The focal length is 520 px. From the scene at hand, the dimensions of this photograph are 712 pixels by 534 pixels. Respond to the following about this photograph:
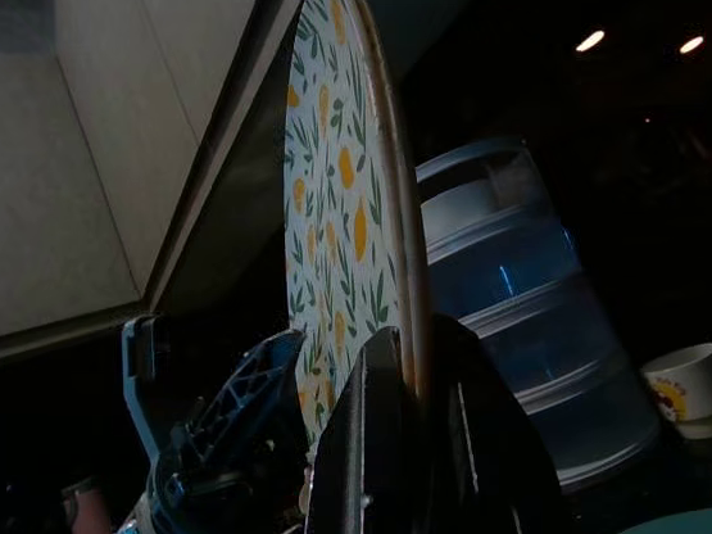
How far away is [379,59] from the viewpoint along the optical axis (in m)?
0.09

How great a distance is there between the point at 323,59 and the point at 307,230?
7.2 cm

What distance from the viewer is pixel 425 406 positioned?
0.08 m

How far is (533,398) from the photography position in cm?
56.2

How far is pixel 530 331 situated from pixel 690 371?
0.538 ft

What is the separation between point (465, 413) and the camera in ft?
0.23

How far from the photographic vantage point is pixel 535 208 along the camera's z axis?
23.98 inches

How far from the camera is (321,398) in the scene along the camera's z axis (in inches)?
8.22

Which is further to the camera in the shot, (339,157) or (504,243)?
(504,243)

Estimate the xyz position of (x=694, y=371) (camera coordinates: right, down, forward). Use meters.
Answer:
(0.350, 0.108, 0.521)

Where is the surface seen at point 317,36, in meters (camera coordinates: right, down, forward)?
(-0.013, -0.077, 0.172)

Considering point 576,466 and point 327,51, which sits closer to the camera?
point 327,51

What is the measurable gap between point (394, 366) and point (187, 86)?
0.93 meters

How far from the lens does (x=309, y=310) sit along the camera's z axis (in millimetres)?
220

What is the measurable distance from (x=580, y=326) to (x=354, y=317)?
1.647 ft

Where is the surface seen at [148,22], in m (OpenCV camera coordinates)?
(-0.383, -0.452, 0.963)

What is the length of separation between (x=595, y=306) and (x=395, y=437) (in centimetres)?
61.4

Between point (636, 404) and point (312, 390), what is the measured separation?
19.21 inches

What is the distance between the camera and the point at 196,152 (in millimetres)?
943

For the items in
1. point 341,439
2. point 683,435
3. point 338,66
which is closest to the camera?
point 341,439

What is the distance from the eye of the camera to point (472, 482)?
6.5 cm

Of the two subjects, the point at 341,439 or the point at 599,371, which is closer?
the point at 341,439

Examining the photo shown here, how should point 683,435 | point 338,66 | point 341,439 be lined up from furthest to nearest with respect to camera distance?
point 683,435
point 338,66
point 341,439
